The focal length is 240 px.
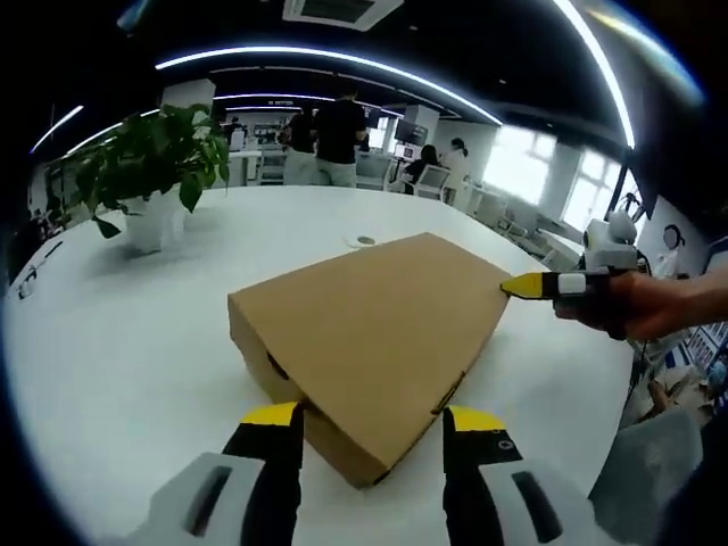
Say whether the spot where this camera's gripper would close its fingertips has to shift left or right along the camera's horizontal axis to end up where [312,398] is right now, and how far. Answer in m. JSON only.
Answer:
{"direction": "left", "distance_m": 0.026}

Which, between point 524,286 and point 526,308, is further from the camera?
point 526,308

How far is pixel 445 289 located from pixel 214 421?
0.758ft

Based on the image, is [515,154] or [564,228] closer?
[564,228]

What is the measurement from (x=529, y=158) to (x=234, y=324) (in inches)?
208.59

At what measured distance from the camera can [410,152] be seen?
3.207 m

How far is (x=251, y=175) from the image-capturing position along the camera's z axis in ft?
8.499

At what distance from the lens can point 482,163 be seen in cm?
425.6

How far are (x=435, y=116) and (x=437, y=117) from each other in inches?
2.83

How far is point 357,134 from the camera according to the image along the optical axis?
1635 millimetres

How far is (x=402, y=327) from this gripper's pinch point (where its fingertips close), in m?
0.043

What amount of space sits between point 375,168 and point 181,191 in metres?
2.500

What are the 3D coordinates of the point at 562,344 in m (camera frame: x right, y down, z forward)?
(0.356, 0.089, 0.348)

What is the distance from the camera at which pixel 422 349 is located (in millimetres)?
132

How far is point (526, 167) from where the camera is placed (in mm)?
3541

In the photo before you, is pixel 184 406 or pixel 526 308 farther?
pixel 526 308

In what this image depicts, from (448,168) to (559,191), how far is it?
2.425m

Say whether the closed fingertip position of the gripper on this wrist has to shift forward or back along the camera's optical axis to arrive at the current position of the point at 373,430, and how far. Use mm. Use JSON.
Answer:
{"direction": "back", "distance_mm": 33}

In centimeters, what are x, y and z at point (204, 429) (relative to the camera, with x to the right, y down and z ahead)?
(-14.6, 11.3, 14.2)

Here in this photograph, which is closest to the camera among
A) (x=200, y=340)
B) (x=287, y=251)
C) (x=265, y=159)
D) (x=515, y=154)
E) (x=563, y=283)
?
(x=563, y=283)

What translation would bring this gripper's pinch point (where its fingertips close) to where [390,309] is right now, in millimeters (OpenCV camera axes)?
(13, -42, 33)

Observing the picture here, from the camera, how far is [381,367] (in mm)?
118

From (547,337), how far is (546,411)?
0.602ft

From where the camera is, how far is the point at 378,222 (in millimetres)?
638

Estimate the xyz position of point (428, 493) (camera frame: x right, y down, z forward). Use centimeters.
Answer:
(4.3, 15.9, 14.3)

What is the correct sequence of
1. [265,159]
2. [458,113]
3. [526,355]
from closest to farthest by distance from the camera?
[526,355]
[265,159]
[458,113]

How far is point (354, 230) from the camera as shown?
0.554m
